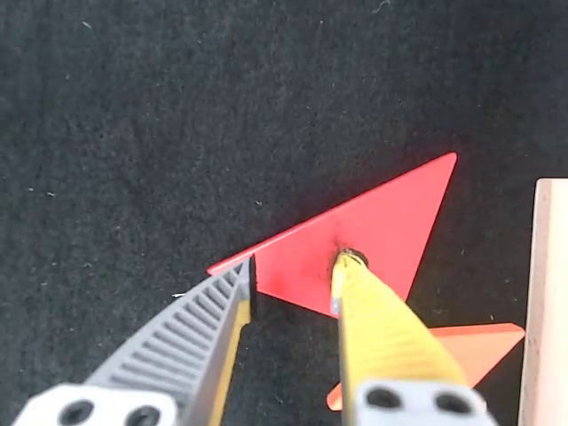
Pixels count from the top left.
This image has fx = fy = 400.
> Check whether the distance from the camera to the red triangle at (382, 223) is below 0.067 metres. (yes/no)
no
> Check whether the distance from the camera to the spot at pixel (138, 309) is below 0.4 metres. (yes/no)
yes
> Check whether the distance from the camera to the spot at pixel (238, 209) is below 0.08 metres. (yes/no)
no
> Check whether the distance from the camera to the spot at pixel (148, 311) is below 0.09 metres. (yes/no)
no
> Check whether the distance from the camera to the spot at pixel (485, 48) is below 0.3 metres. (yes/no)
yes
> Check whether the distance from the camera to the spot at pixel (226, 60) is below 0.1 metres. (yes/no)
no
